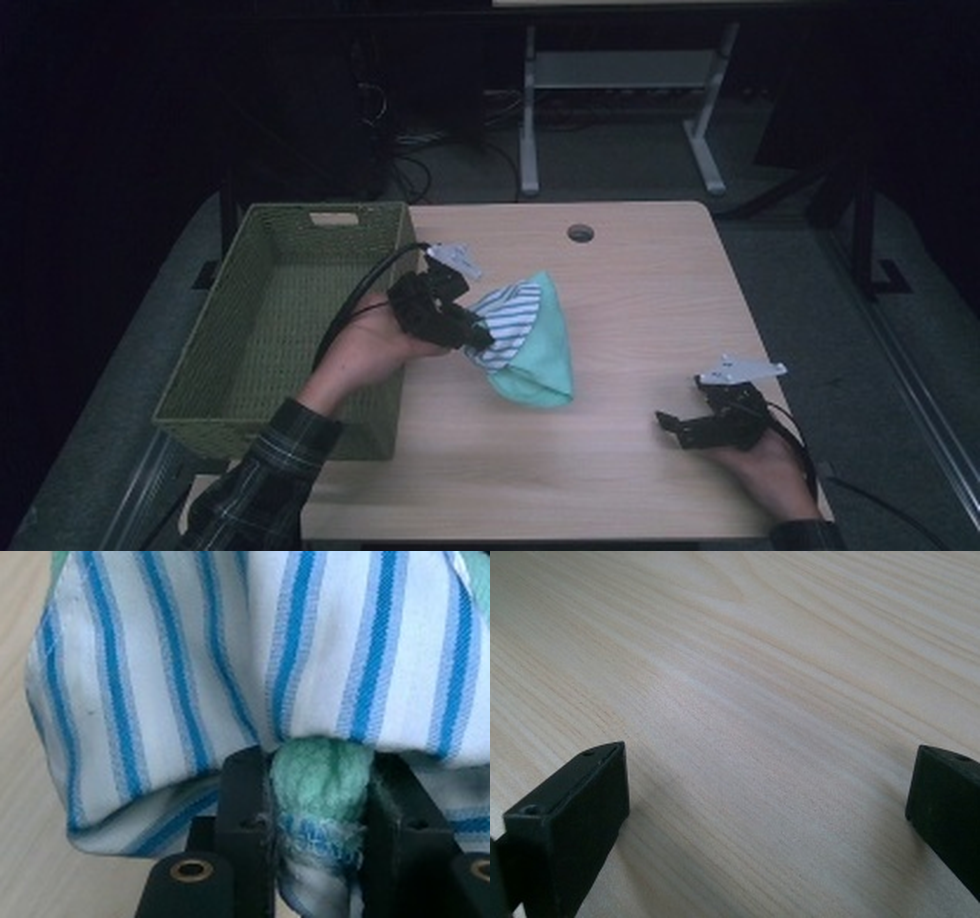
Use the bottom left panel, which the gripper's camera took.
**whether the striped cloth at (273, 625) is farther from the viewer than pixel (1, 755)
True or false?**
false

**Between pixel (17, 753) and pixel (271, 656), which is further from where the shot was taken? Reply in plain English.**
It would be pixel (17, 753).

**Given pixel (389, 725) and pixel (140, 879), return the one closer to the camera. Reply in plain English.**
That's pixel (389, 725).

**Length of the straight line joining the striped cloth at (273, 625) and pixel (17, 753)? Reply in plain English.**
Looks like 22.7 centimetres.

**What distance separates pixel (481, 796) from the camera? Reply in plain English.**
9.4 centimetres from the camera.

**How far is pixel (441, 682) from me, looking through this camera? Reply in plain English.**
Somewhere near 8.2 centimetres.

